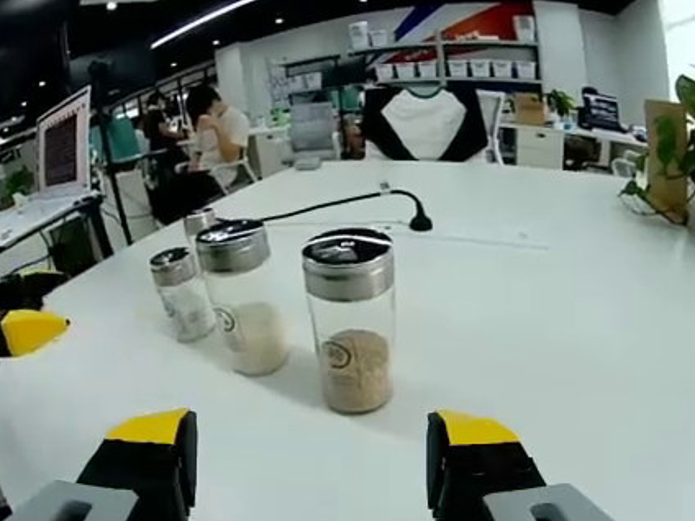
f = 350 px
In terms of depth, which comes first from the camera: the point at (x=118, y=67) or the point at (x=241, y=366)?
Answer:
The point at (x=241, y=366)
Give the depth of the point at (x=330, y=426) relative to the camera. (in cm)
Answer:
22.2 cm
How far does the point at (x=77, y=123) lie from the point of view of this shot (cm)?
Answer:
54.4 cm
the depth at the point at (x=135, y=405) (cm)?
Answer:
23.6 cm
